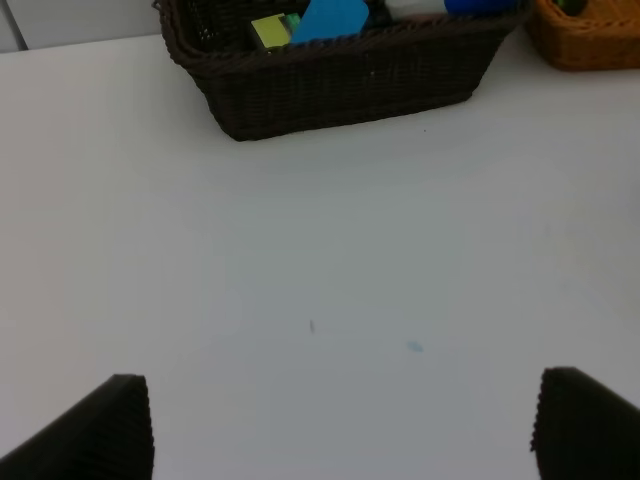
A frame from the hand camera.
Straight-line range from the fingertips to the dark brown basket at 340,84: 40 centimetres.
